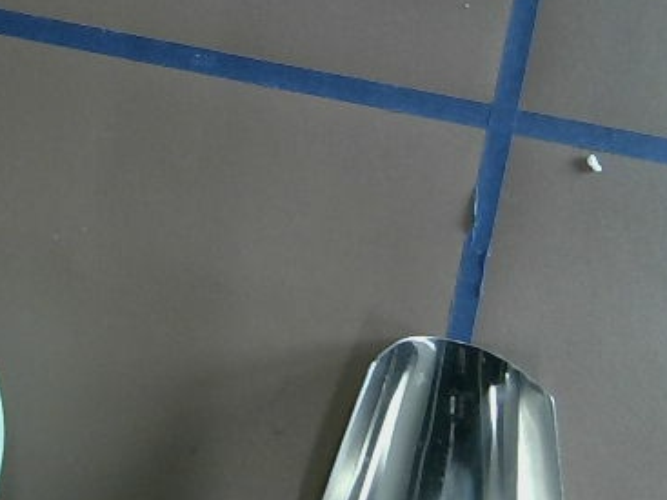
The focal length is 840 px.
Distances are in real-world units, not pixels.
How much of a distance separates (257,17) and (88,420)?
17.3cm

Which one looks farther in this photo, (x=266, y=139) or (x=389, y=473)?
(x=266, y=139)

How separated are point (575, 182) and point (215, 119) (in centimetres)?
14.4

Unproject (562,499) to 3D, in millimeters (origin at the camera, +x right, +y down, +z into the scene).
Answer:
(89, 97, 340)

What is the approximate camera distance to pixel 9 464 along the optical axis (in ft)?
1.055

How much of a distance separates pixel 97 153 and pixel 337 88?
9.8 cm

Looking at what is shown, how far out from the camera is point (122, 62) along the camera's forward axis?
326mm

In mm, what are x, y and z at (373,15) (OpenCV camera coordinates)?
(16, -93, 335)

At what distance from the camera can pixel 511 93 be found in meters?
0.340

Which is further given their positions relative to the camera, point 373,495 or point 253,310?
point 253,310

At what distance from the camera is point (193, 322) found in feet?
1.076

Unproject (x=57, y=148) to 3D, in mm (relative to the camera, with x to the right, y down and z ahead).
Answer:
(-109, -40, 324)

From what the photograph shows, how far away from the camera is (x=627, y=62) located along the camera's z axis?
34.4 centimetres

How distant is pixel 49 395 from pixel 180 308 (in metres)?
0.062

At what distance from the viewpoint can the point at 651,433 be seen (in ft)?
1.128

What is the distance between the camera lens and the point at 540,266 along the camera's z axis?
34.0 centimetres

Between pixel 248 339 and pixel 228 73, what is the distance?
10.5 cm

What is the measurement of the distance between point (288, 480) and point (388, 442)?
0.047 metres

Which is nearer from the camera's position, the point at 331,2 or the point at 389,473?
the point at 389,473

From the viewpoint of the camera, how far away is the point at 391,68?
336 millimetres

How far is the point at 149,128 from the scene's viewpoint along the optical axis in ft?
1.072
